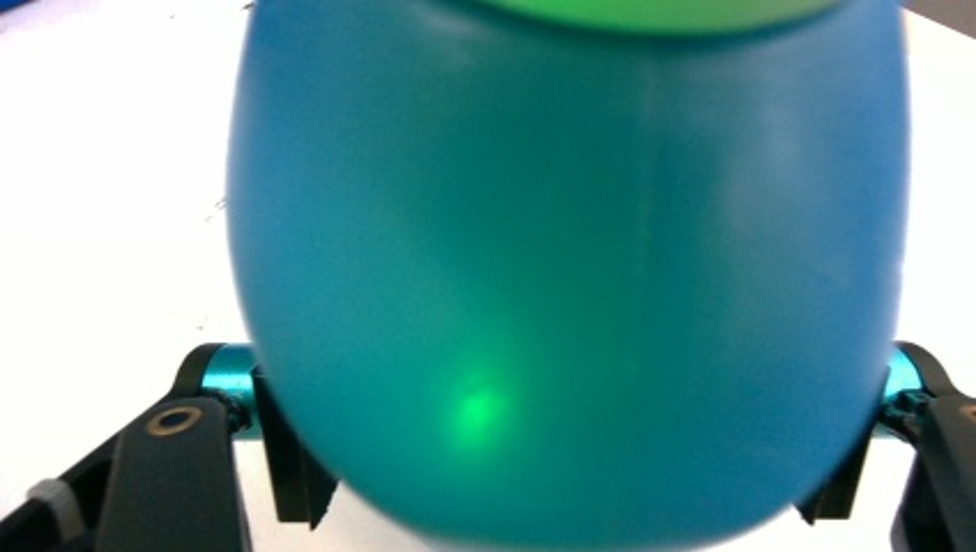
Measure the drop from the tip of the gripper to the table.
around 85 mm

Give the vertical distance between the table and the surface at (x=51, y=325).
around 0 mm

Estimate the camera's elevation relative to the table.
around 185 mm

